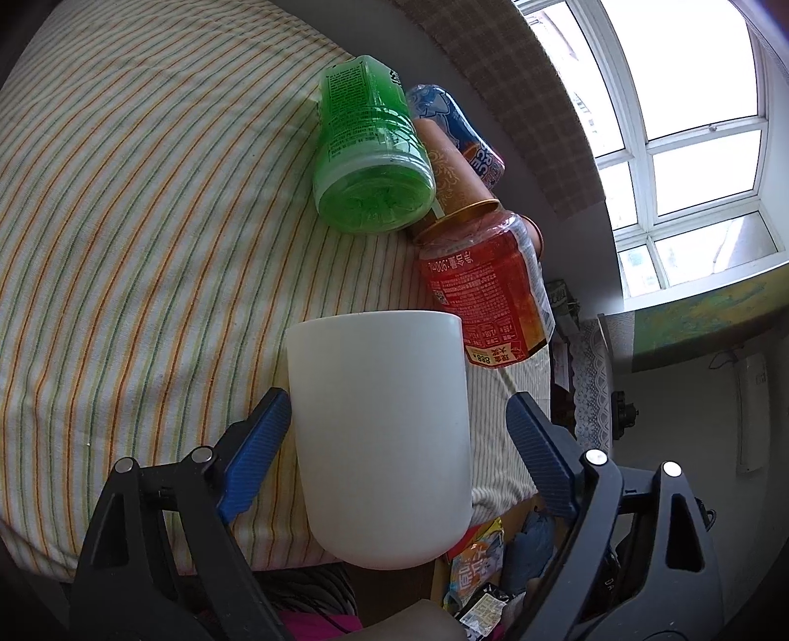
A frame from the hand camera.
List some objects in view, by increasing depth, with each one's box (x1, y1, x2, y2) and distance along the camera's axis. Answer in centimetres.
1. white cup: [286, 311, 471, 570]; 8.9 cm
2. green plastic bottle: [313, 55, 435, 233]; 12.8 cm
3. brown paper cup: [408, 118, 499, 244]; 18.6 cm
4. blue can: [406, 84, 504, 189]; 20.9 cm
5. brown paper cup: [518, 214, 544, 260]; 29.6 cm

